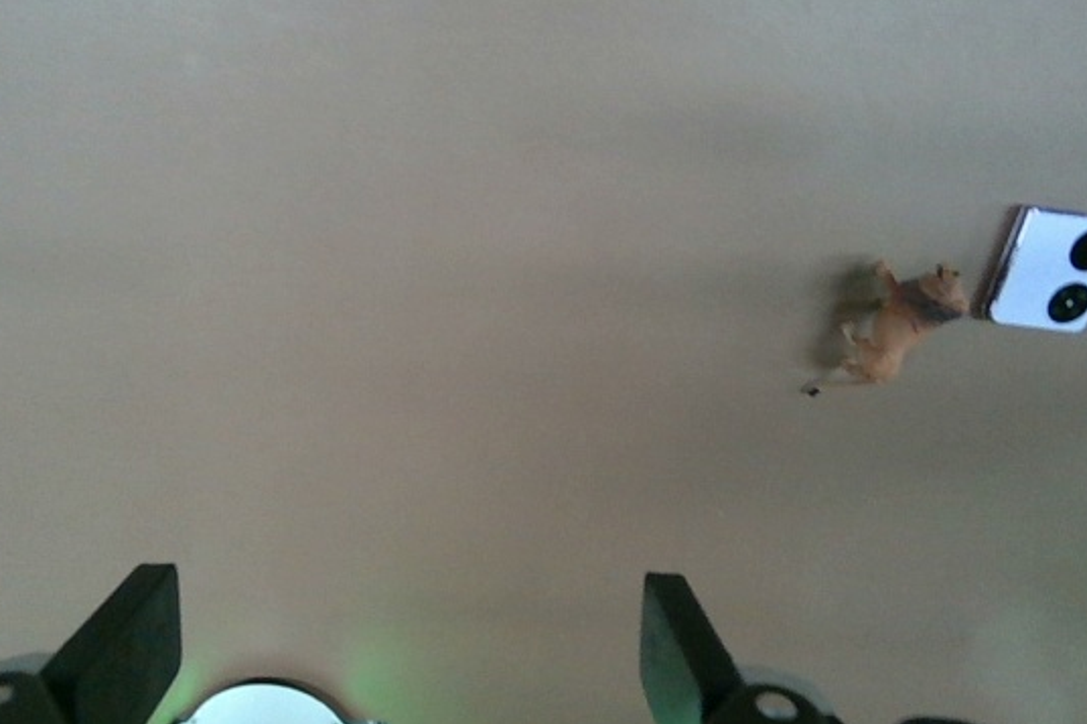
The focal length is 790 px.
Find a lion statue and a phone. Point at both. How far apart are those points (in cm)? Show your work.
Lion statue: at (895, 321), depth ≈ 52.7 cm
Phone: at (1049, 266), depth ≈ 54.8 cm
Difference across the image ≈ 12.7 cm
Depth difference = 54.8 - 52.7 = 2.1 cm
Straight-line distance = √(difference across the image² + depth difference²) = √(12.7² + 2.1²) = 12.9 cm
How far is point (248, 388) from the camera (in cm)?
58.8
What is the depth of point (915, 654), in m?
0.695
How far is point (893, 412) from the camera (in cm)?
60.7
